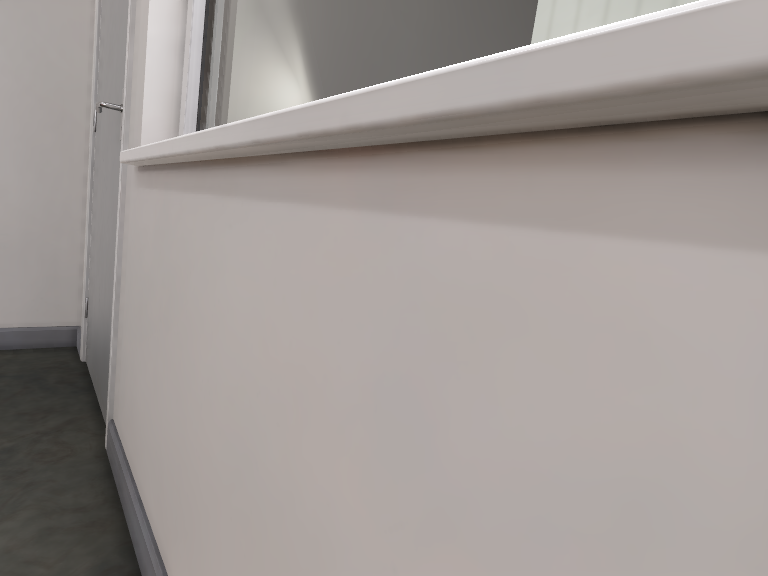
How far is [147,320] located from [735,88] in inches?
43.05

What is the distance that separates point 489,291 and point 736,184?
0.417ft

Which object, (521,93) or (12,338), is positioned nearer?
(521,93)

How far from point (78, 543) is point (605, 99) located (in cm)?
130.0

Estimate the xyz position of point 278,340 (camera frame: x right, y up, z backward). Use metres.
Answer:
(-0.115, -0.057, -0.493)

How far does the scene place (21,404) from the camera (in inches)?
62.35

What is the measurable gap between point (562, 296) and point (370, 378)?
0.582 ft

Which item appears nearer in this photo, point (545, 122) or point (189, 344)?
point (545, 122)

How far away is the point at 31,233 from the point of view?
6.692ft

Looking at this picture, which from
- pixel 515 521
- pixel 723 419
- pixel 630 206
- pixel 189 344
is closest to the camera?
pixel 723 419

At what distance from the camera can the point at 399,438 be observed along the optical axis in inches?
13.08

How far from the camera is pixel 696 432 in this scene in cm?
18.6

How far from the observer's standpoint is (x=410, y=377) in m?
0.324

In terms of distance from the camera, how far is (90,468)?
1280 millimetres

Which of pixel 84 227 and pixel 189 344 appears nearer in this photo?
pixel 189 344

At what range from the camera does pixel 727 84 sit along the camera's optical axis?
152 mm

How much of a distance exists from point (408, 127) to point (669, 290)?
172 mm

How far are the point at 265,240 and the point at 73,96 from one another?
2.126 metres

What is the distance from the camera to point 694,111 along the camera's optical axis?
7.16 inches

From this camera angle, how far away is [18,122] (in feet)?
6.368

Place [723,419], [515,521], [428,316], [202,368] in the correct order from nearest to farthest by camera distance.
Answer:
[723,419], [515,521], [428,316], [202,368]

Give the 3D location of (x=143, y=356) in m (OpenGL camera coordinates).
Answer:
(-0.555, -0.158, -1.046)

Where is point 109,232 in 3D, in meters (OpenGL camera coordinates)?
(-0.928, 0.188, -1.530)
